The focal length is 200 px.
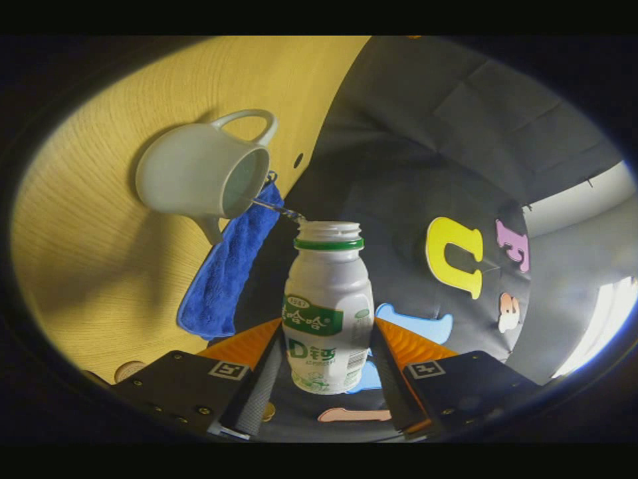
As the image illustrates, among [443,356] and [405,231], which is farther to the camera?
[405,231]

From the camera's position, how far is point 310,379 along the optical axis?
10.8 cm

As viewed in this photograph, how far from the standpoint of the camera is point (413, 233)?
1.802ft

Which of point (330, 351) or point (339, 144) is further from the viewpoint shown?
point (339, 144)

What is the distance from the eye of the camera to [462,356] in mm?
61

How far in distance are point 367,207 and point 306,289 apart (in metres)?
0.514

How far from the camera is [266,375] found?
0.079 metres

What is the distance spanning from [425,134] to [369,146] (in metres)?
0.263

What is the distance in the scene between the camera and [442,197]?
592mm

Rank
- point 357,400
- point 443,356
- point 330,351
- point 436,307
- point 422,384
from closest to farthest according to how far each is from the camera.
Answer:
point 422,384, point 443,356, point 330,351, point 357,400, point 436,307

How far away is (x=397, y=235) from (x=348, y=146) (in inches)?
14.92

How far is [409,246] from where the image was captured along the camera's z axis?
1.765 ft

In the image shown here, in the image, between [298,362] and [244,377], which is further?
[298,362]

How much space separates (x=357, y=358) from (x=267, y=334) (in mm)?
63

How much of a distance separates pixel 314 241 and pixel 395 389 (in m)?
0.095

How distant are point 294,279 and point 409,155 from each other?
0.713 meters

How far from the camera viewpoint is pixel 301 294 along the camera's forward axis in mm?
103

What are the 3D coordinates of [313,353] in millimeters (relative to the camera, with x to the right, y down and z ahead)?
(-3, 79, 105)

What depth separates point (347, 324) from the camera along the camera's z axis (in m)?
0.102

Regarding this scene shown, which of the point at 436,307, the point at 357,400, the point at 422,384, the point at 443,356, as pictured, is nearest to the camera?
the point at 422,384

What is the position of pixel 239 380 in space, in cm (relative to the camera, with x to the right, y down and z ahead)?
(-3.2, 6.2, 5.5)

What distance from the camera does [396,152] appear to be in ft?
2.008

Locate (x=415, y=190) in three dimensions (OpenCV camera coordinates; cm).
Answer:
(32.3, -19.2, 59.7)
